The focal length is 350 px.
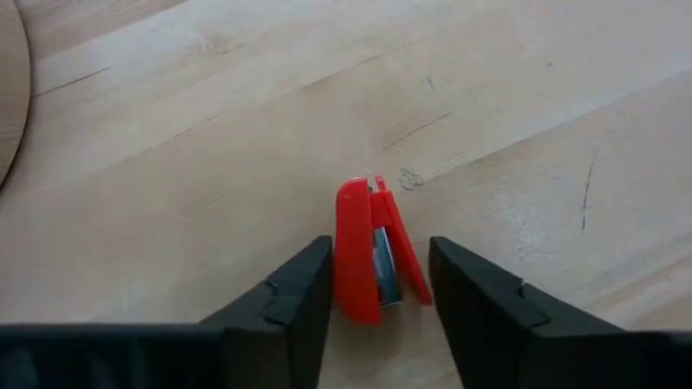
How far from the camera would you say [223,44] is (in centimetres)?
10.5

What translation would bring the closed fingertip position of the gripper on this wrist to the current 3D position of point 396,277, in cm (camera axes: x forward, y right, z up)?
(-1.7, 0.2, -0.2)

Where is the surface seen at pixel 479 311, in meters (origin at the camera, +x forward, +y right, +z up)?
(0.073, 0.028, -0.024)

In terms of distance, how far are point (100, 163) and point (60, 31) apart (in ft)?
0.142

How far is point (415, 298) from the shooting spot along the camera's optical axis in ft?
0.329

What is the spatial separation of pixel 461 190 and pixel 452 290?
0.030 m

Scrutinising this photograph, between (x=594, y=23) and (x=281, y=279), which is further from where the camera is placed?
(x=594, y=23)

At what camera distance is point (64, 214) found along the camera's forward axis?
0.341ft

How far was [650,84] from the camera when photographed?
102 mm

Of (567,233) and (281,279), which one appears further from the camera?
(567,233)

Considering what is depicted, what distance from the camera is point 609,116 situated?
0.102 meters

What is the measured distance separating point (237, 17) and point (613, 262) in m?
0.132

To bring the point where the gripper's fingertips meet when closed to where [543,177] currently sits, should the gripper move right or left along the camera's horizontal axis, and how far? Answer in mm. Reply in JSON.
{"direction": "right", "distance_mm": 47}

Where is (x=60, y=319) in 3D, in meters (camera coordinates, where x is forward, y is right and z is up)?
(0.103, -0.085, -0.036)

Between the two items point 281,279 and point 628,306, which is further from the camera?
point 628,306

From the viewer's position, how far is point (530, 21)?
104mm

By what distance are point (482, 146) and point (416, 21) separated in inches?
1.67

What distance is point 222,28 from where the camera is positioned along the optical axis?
0.106 meters

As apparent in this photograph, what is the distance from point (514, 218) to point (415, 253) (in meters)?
0.030

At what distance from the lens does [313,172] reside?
0.338 ft

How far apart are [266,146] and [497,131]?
2.69 inches

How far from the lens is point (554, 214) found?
3.97 inches

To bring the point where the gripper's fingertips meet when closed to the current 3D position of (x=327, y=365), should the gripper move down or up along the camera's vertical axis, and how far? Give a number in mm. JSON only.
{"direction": "down", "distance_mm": 29}

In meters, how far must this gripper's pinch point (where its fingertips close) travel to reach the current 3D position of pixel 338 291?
0.023

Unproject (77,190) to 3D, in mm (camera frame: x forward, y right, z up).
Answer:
(104, -82, 2)
